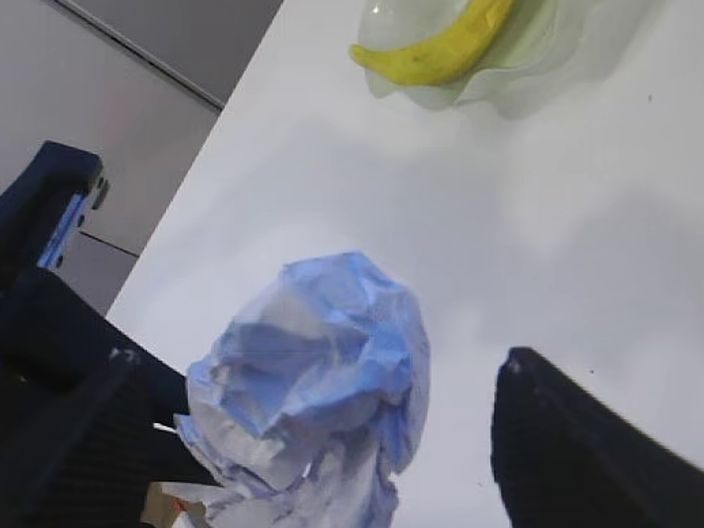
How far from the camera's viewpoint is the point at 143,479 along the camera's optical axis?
0.114 m

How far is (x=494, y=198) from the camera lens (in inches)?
19.33

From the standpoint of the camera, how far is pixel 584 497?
87 millimetres

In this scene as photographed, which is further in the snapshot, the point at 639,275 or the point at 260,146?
the point at 260,146

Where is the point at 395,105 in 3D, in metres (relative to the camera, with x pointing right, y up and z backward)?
(0.040, 0.145, -0.608)

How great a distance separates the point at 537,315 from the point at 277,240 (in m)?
0.299

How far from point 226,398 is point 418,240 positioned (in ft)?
1.269

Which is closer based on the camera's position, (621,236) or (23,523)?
(23,523)

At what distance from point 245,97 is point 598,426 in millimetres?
772

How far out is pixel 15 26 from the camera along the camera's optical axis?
3.781ft

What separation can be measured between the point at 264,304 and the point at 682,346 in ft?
0.988

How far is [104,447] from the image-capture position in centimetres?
9.6

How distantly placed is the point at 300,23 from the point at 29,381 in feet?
2.235

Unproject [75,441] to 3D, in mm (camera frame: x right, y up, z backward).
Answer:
(-36, -23, -87)

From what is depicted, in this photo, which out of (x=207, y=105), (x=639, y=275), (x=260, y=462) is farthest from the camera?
(x=207, y=105)

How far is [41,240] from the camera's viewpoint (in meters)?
0.196

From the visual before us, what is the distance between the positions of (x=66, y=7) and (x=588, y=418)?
1342 mm

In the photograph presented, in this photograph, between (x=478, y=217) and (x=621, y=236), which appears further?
(x=478, y=217)

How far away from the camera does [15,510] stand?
2.84 inches

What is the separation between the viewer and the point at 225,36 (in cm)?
141.7

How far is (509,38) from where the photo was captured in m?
0.537

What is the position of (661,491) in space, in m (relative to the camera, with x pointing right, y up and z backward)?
(0.034, -0.025, -0.077)

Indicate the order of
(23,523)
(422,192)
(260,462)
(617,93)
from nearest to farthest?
(23,523), (260,462), (617,93), (422,192)
